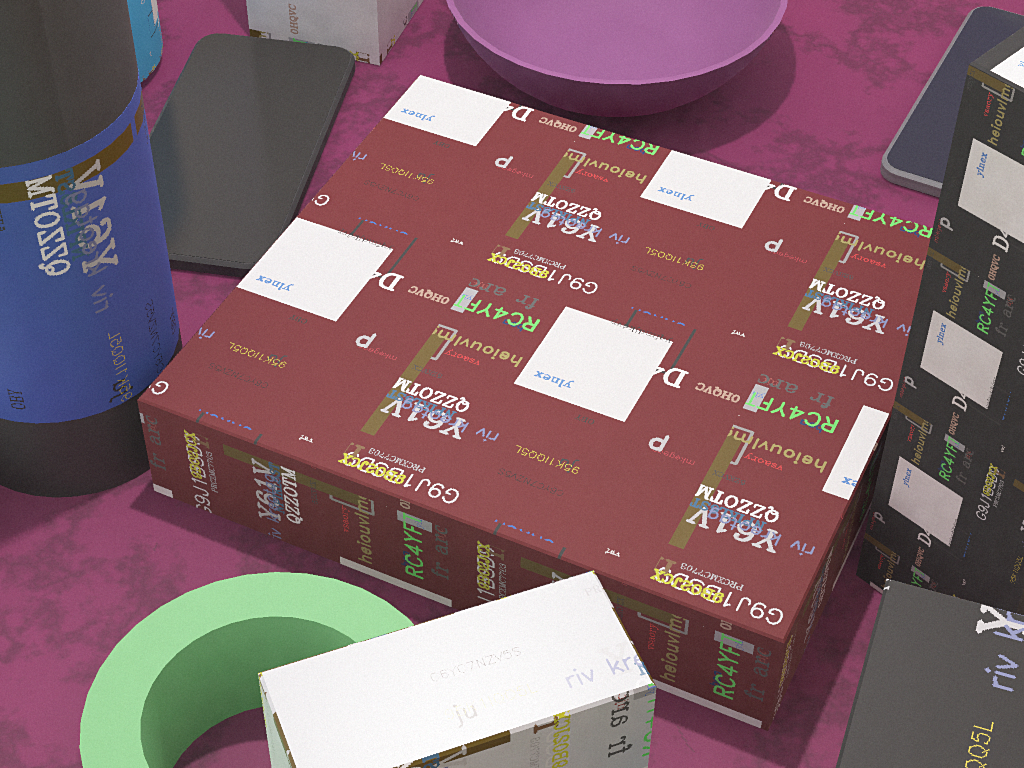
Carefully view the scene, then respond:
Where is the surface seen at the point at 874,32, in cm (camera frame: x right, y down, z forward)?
(17.5, -17.0, 90.9)

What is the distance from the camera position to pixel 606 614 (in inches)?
17.60

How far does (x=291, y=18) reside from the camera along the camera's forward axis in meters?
0.883

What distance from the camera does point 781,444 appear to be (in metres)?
0.649

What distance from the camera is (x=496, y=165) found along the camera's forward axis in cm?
75.5

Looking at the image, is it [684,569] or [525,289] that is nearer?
[684,569]

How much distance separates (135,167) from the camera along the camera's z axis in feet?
2.046

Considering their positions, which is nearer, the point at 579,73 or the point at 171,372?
the point at 171,372

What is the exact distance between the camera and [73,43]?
0.570 m

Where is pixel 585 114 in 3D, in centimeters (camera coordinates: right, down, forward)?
(3.3, -12.1, 84.1)

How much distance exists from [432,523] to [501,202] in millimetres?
161

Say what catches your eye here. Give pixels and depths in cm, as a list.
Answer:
- box (559, 383): 66.9 cm

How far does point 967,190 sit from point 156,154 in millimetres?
408

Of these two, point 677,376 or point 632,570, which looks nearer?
point 632,570

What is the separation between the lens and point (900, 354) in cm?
68.1

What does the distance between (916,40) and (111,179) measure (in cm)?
44.8

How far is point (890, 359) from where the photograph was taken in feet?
2.227

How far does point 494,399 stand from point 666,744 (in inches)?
5.27
